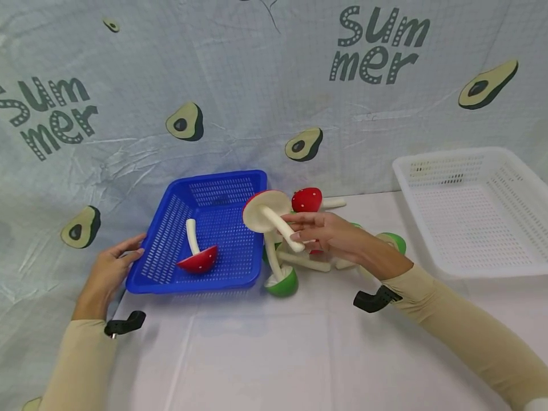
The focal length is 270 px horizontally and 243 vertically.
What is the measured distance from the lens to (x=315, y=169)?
69.6cm

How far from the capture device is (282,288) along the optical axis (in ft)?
1.79

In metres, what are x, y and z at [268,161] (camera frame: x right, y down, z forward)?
(-0.014, -0.122, 0.685)

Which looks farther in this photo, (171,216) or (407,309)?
(171,216)

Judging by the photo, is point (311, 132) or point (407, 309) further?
point (311, 132)

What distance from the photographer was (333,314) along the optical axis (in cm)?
53.0

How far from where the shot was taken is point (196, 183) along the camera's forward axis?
2.446 ft

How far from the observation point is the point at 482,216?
1.994ft

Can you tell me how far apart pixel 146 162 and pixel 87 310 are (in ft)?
1.20

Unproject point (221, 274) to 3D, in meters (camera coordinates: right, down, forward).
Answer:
(-0.117, 0.173, 0.622)

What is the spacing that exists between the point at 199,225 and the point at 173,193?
114 millimetres

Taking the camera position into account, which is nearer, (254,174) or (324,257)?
(324,257)

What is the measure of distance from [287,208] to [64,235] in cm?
42.6

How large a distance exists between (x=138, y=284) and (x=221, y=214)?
0.931 feet

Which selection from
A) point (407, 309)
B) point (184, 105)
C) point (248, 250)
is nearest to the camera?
point (407, 309)

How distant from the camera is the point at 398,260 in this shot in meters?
0.39

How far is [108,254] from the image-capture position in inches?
21.15

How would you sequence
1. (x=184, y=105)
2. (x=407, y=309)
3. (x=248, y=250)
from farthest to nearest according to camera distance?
(x=248, y=250)
(x=184, y=105)
(x=407, y=309)

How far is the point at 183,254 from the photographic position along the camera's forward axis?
2.224 ft

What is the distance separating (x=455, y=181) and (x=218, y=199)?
622 millimetres

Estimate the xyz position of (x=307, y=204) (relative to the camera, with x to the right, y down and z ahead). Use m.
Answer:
(0.080, -0.003, 0.649)

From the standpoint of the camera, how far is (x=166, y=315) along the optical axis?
0.59 meters

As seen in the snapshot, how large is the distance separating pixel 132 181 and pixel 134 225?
13.5cm
